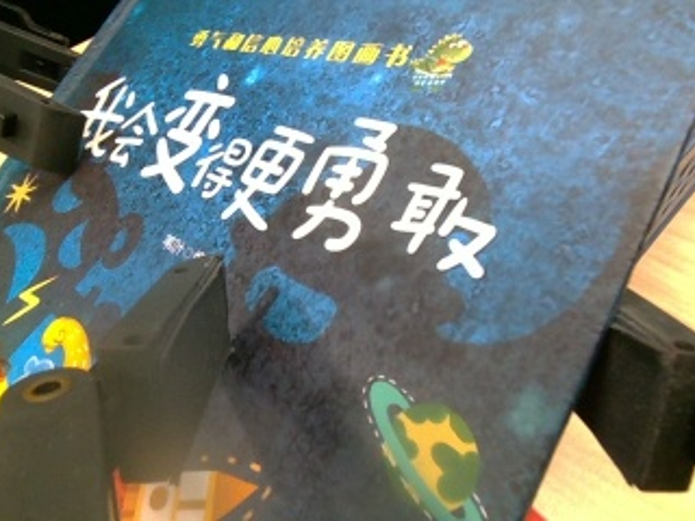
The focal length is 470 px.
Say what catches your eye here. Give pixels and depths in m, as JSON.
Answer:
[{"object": "cover", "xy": [424, 163], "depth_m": 0.090}]

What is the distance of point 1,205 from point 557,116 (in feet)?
0.634

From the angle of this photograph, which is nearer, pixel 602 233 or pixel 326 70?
pixel 602 233

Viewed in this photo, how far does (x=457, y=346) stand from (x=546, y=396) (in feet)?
0.048

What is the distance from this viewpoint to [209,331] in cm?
8.2

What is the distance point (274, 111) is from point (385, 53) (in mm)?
32

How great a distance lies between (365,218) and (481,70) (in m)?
0.037

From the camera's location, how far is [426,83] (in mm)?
97

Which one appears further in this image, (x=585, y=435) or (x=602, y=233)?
(x=585, y=435)

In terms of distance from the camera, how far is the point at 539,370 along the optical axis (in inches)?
2.72

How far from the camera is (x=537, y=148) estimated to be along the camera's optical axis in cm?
8.2

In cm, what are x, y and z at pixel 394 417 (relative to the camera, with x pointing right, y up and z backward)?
(0.7, -2.5, -7.5)

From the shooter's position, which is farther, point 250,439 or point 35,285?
point 35,285

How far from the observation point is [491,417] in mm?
69

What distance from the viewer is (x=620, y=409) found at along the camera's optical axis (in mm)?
72

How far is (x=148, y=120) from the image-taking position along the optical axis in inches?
6.26

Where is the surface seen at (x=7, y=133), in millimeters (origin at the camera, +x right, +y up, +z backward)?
(-111, 41, -151)

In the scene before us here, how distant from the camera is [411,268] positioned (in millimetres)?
83
